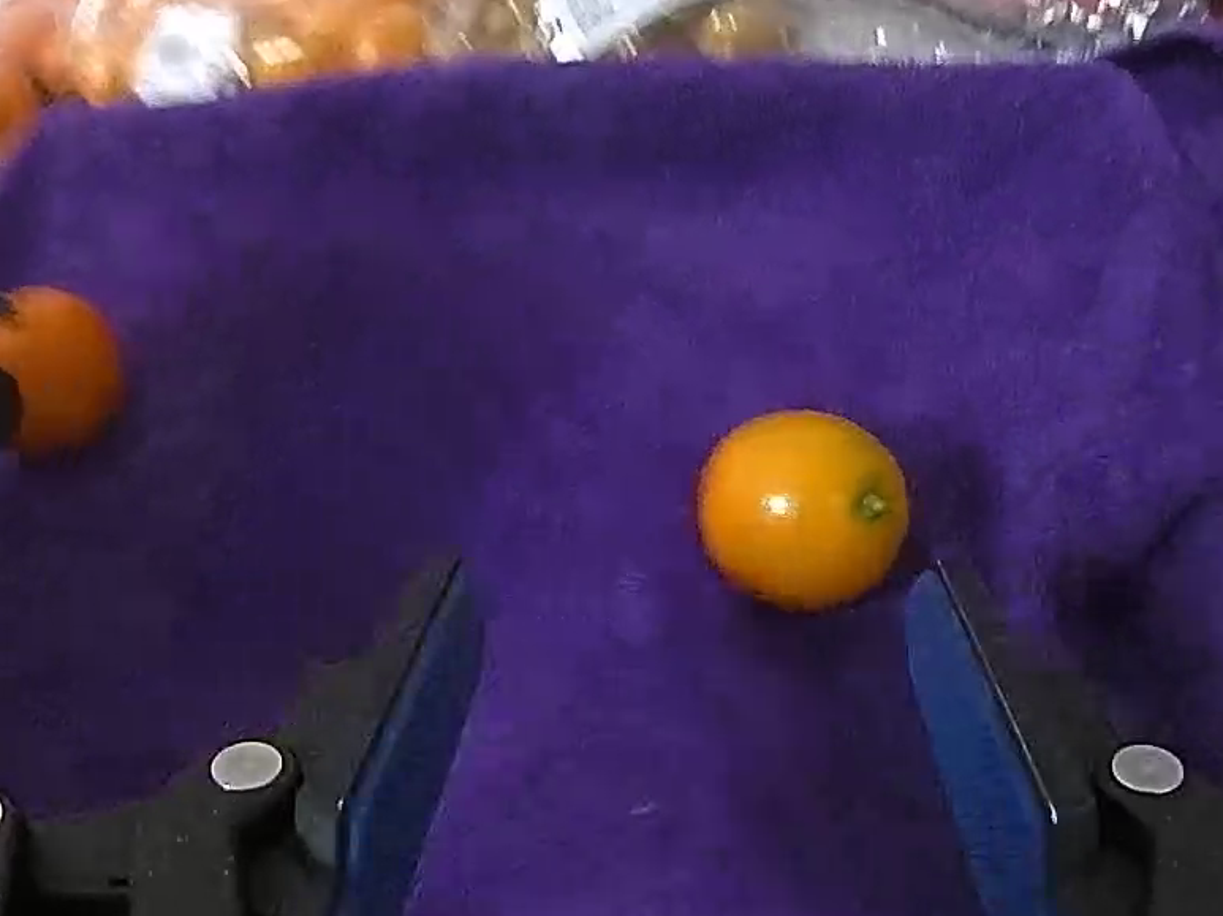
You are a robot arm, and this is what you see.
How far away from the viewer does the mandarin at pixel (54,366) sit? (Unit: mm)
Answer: about 199 millimeters
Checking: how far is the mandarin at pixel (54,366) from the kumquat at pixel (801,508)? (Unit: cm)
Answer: about 18.0 centimeters
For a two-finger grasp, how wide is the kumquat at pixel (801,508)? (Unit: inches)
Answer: about 1.4 inches
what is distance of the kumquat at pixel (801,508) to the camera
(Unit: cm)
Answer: about 14.9 centimeters
